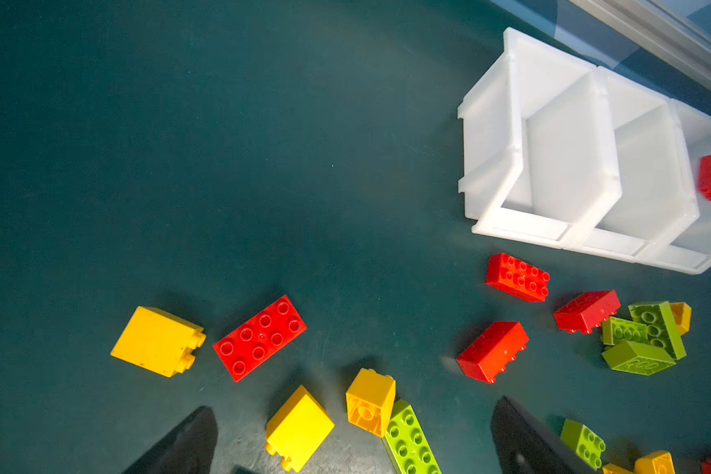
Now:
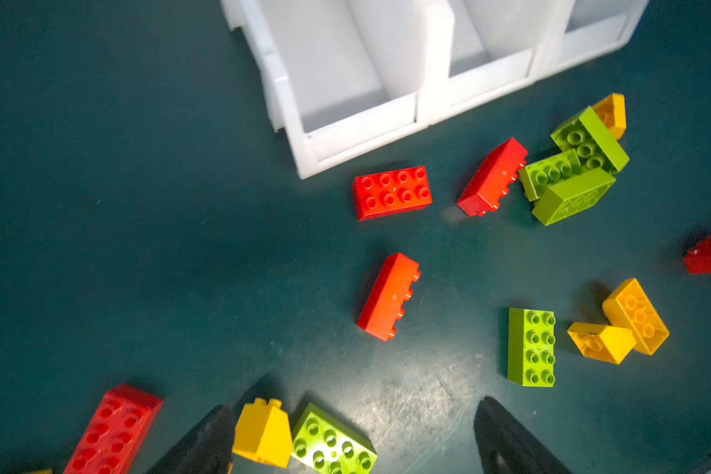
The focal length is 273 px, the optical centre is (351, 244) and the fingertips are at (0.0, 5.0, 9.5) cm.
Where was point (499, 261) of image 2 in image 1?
[568, 376]
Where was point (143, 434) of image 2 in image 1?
[290, 342]
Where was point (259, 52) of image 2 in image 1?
[499, 145]
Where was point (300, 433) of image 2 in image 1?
[396, 417]
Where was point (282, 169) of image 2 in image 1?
[451, 218]
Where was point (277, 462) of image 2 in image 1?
[381, 427]
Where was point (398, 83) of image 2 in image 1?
[551, 210]
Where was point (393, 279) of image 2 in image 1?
[508, 339]
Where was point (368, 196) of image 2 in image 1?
[507, 270]
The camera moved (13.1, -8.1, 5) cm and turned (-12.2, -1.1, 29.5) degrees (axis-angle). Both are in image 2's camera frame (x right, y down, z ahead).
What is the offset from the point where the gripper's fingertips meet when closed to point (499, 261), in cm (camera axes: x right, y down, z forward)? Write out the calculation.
In image 1: (568, 376)
Lens distortion: small
With the camera's turn undone = (568, 376) rotated by (12.2, 1.1, -29.5) degrees = (591, 195)
Disparity in x = 591 − 499 = 92 px
Pixels from centre = 591 − 351 = 240 px
Depth = (focal length × move right − pixels from centre × move ahead) / disparity = (273 × 13.1 − 240 × 5) / 92 = (3576.3 − 1200) / 92 = 2376.3 / 92 = 25.8 cm
Right of the camera ≈ 14.0 cm
Down from the camera ≈ 1.4 cm
Offset = (right, down, depth) − fingertips = (14.0, 1.4, 25.8) − (0.0, 5.0, 9.5) = (14.0, -3.6, 16.3) cm
If I closed now, would that point be between the fingertips? no
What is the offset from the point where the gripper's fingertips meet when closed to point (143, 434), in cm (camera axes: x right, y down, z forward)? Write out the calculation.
In image 1: (290, 342)
Lens distortion: small
With the camera's turn undone = (290, 342) rotated by (12.2, 1.1, -29.5) degrees = (337, 297)
Disparity in x = 337 − 143 = 194 px
Pixels from centre = 337 − 351 = -14 px
Depth = (focal length × move right − pixels from centre × move ahead) / disparity = (273 × 13.1 − (-14) × 5) / 194 = (3576.3 − (-70)) / 194 = 3646.3 / 194 = 18.8 cm
Right of the camera ≈ -14.4 cm
Down from the camera ≈ 12.2 cm
Offset = (right, down, depth) − fingertips = (-14.4, 12.2, 18.8) − (0.0, 5.0, 9.5) = (-14.4, 7.2, 9.3) cm
If I closed now, would that point be between the fingertips? no
